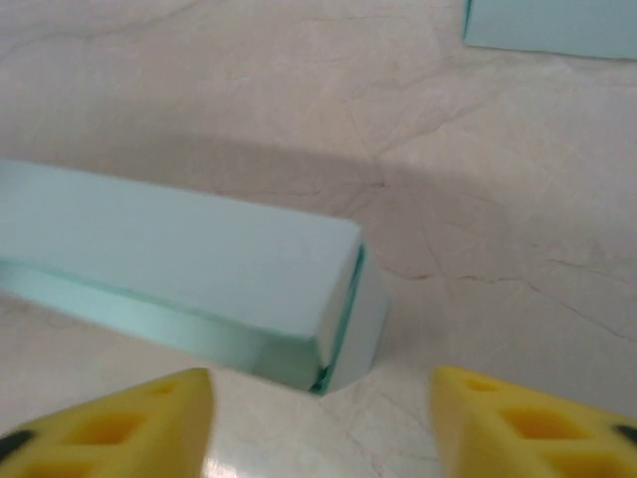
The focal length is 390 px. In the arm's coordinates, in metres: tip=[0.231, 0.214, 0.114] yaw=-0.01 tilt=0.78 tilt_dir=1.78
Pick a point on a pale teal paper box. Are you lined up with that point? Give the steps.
Pale teal paper box: at (571, 27)
Where the gripper would land if lowered straight down: (320, 387)
Gap right in the picture ≈ 0.110 m
Gap up in the picture ≈ 0.160 m
Picture right, in the arm's axes = (cos(yaw), sin(yaw)) = (cos(-0.01), sin(-0.01)) = (1.000, -0.010)
Picture up, in the arm's axes = (-sin(yaw), cos(yaw)) = (0.010, 1.000)
Move = gap right × picture right + gap up × picture up = 0.110 × (1.000, -0.010) + 0.160 × (0.010, 1.000) = (0.112, 0.159) m
Goal = tip + move = (0.231, 0.214) + (0.112, 0.159) = (0.343, 0.373) m
Distance to move = √(0.112² + 0.159²) = 0.194 m
Lined up (within 0.02 m)? 0.194 ≥ 0.02, so no
